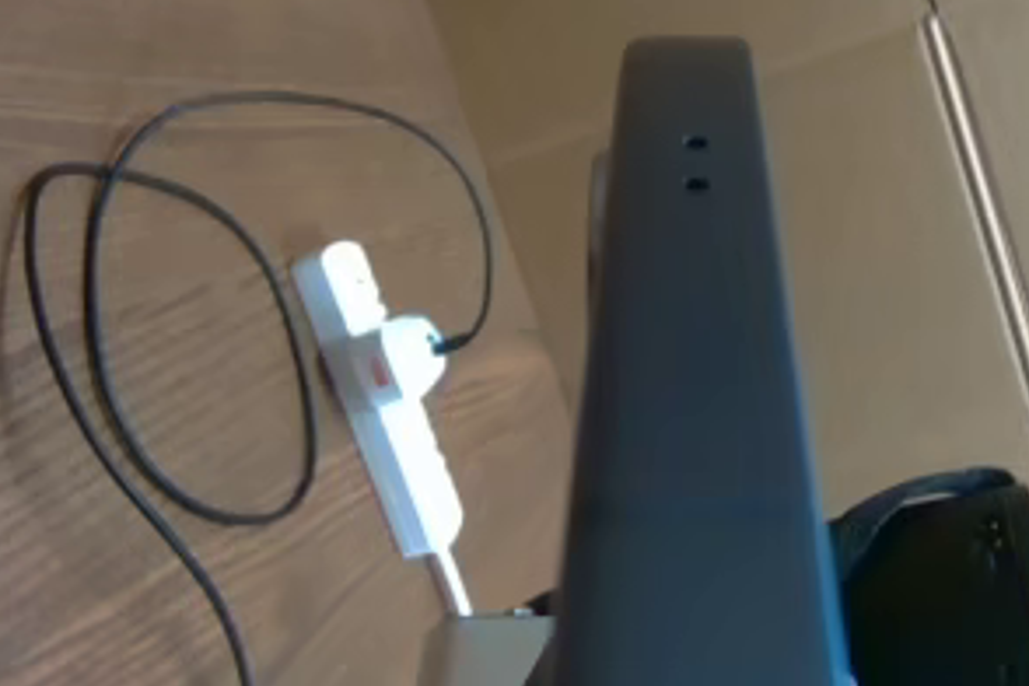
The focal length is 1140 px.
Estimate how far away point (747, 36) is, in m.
1.043
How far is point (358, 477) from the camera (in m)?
0.712
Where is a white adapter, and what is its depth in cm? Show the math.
Pixel: (383, 358)
Endpoints: (340, 242), (455, 535)
Apparent size = √((455 - 340)² + (535 - 242)²) = 315 px
True size ≈ 20.7 cm
Distance = focal length · true size / apparent size = 1140 · 20.7 / 315 = 74.9 cm
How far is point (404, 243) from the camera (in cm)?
87.5
